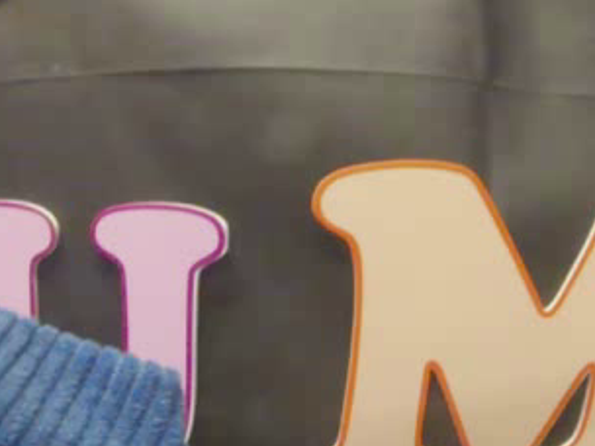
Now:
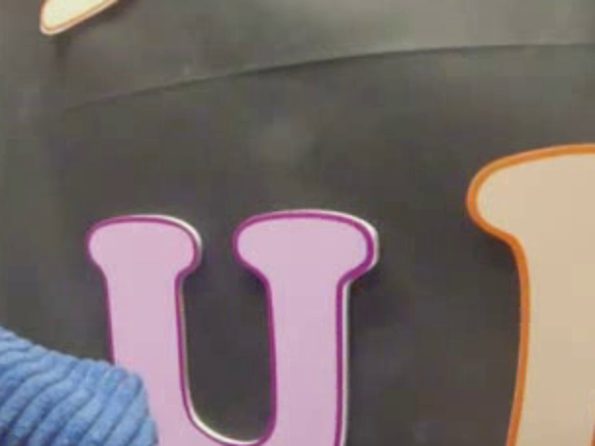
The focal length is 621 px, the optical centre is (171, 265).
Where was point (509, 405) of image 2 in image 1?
[344, 381]
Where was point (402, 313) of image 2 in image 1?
[244, 299]
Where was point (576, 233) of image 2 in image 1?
[406, 235]
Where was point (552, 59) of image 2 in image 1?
[398, 87]
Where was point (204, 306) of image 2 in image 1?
[58, 288]
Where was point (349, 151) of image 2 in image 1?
[207, 153]
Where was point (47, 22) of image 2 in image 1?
out of view
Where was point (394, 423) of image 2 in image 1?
[238, 396]
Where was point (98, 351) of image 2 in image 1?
out of view
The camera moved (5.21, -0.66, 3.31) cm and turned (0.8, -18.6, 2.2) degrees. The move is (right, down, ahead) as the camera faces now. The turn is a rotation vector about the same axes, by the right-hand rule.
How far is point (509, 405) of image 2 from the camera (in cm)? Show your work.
Same point in image 1: (344, 381)
Lens distortion: too large to triangulate
Depth by eye ≈ 36.0 cm
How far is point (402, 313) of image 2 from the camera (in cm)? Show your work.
Same point in image 1: (244, 299)
Lens distortion: too large to triangulate
Depth by eye ≈ 41.3 cm
